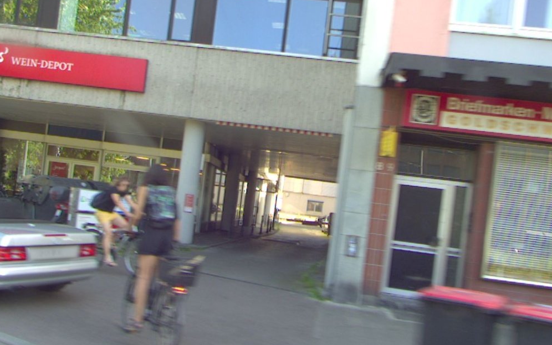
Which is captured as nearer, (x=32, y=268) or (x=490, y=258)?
(x=32, y=268)

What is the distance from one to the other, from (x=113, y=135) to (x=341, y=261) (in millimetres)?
14813

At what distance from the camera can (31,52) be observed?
1562 cm

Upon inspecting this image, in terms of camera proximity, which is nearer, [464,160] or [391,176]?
[391,176]

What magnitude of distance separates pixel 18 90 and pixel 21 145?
11.5m

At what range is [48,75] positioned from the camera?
1555 centimetres

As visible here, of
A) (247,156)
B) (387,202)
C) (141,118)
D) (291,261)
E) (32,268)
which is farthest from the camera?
(247,156)

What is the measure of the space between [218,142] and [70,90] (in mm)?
6267

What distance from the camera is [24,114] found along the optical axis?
19.5m

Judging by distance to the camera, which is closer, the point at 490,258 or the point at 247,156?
the point at 490,258

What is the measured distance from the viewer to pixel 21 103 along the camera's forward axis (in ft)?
54.5

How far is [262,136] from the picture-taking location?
1734cm

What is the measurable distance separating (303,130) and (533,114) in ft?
23.1

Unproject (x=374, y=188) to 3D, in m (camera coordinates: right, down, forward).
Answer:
(1.67, 0.26, 9.31)

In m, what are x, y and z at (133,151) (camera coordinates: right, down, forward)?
(-5.64, -0.78, 21.50)

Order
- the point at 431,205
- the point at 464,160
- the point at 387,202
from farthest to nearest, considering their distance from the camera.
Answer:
the point at 464,160, the point at 431,205, the point at 387,202

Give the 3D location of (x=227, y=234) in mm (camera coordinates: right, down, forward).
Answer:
(-2098, 2571, 23281)

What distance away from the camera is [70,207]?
1230 cm

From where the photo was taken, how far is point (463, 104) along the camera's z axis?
918cm

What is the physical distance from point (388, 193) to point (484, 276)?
78.3 inches

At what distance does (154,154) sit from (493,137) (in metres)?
14.9

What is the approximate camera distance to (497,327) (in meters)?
3.82

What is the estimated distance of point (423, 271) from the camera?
32.3ft
